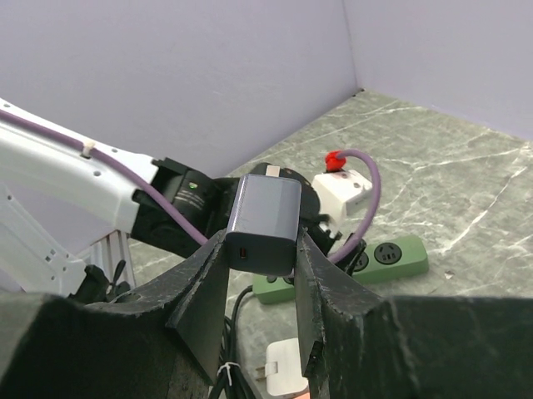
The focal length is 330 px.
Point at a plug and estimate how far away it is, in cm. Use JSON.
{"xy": [261, 232], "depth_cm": 12.8}
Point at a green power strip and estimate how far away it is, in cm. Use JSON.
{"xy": [398, 258], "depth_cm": 43.6}
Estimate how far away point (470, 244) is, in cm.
44.7
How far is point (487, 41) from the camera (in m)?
0.521
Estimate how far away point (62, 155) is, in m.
0.273
